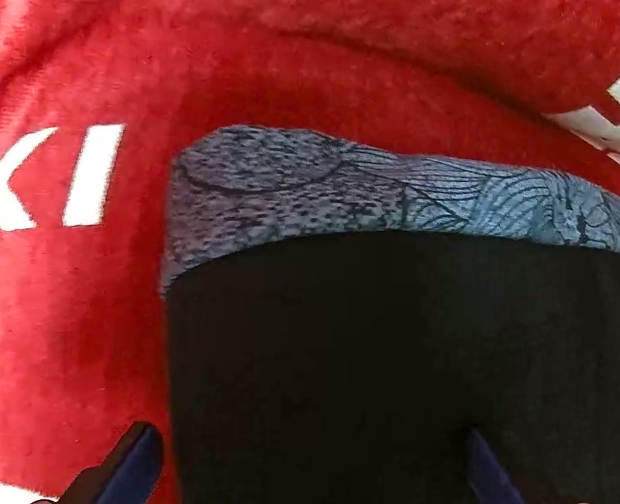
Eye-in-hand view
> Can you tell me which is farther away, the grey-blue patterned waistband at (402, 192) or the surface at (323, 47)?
The surface at (323, 47)
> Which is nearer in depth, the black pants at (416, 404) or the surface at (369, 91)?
The black pants at (416, 404)
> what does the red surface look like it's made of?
soft, fuzzy fabric
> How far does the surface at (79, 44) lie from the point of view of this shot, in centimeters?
15.6 centimeters
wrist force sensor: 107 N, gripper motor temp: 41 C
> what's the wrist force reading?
The wrist force sensor reads 107 N.
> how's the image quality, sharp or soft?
a bit soft, fine detail smeared
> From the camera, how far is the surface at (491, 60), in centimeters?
18.6 centimeters
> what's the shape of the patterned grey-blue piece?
long, slightly curved band
